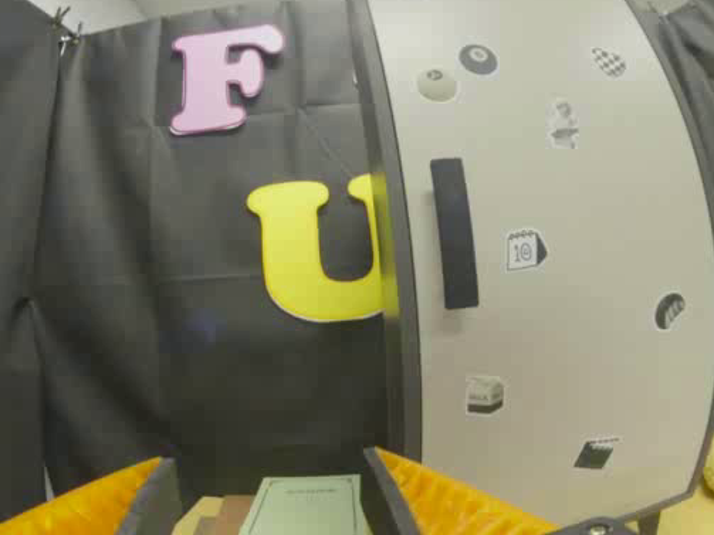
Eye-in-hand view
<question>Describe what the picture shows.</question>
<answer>A robot gripper with orange fingers is holding a pale green book-like object in front of a light-coloured door with a dark handle and stickers, beside a black cloth with large letters on it.</answer>
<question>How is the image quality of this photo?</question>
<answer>The photo is fairly well lit but a bit soft, with the small details blurred.</answer>
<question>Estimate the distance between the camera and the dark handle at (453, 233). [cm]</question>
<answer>41.0 cm.</answer>
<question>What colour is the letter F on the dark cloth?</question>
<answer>Pink</answer>
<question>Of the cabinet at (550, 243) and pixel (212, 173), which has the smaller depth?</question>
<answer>The cabinet at (550, 243).</answer>
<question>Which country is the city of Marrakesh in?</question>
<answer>Morocco</answer>
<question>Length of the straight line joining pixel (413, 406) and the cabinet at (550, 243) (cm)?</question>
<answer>21.3 cm.</answer>
